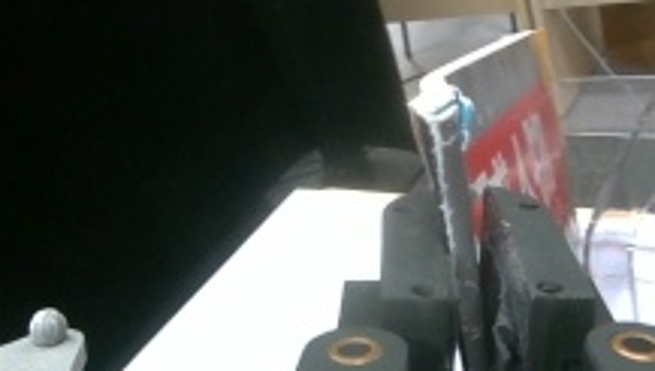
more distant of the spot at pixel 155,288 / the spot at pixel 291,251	spot at pixel 155,288
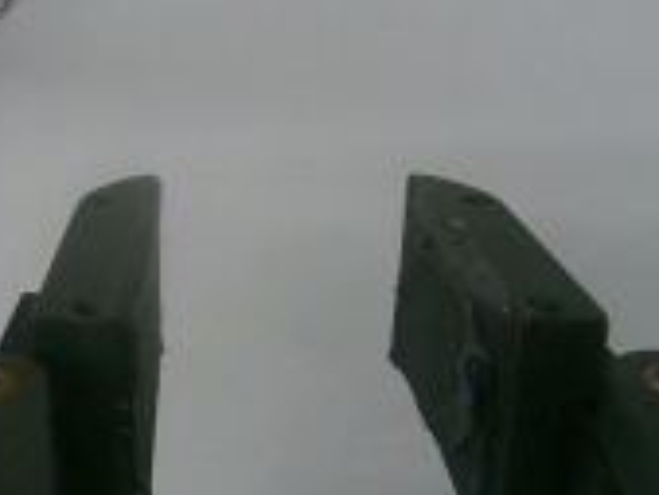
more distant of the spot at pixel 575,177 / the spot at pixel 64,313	spot at pixel 575,177
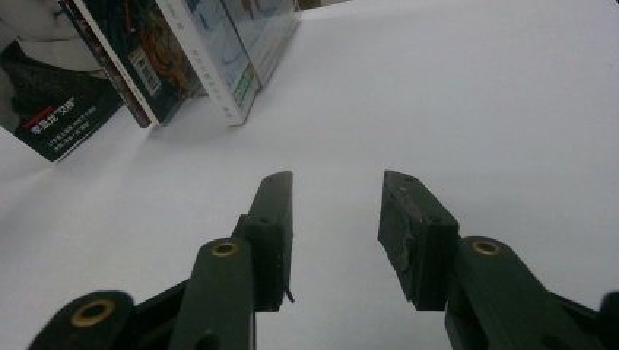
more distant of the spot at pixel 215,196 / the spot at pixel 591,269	spot at pixel 215,196
